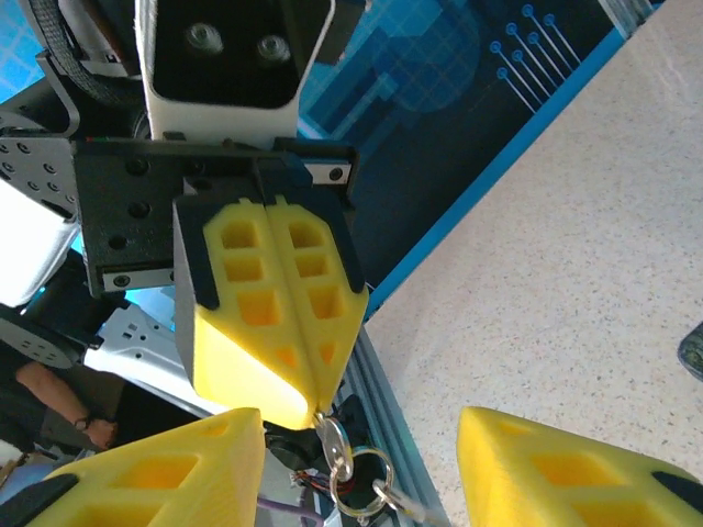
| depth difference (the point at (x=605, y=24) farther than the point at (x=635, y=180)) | 0.25 meters |
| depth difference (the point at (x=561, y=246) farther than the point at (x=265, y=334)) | 0.40 meters |
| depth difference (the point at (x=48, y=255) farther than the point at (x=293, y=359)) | 0.18 meters |
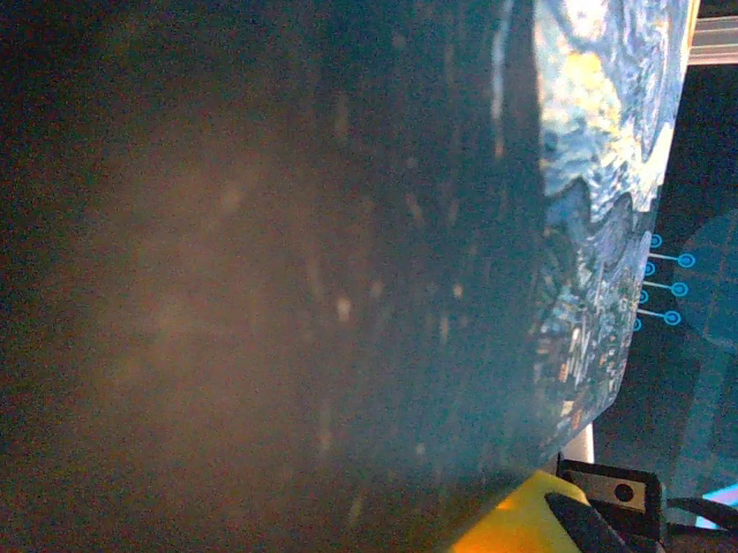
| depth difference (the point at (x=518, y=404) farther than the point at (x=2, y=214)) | 0.04 meters |
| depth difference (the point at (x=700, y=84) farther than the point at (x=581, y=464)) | 0.40 meters |
